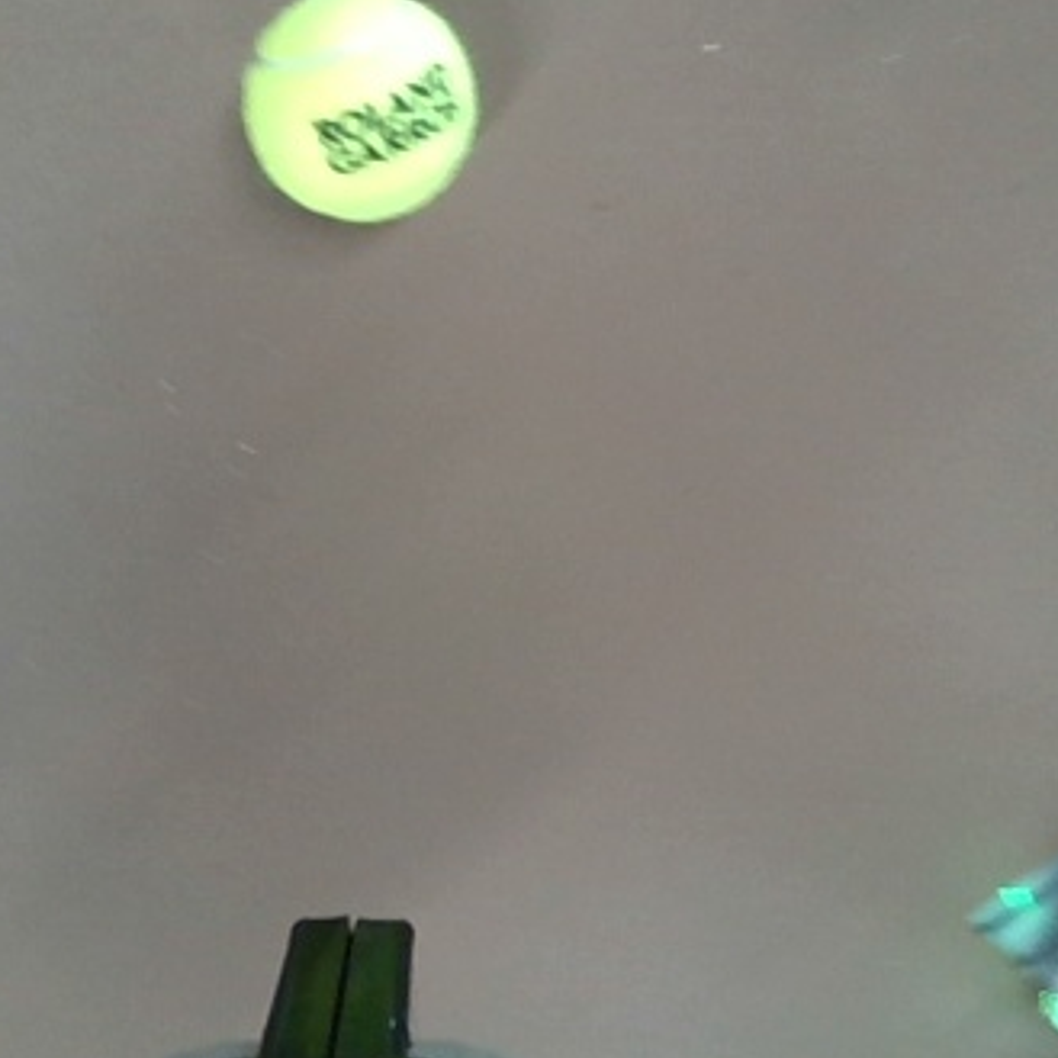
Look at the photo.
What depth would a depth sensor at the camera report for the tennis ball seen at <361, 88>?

The camera is 344 millimeters from the tennis ball seen at <361, 88>.

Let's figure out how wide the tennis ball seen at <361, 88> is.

roughly 66 millimeters

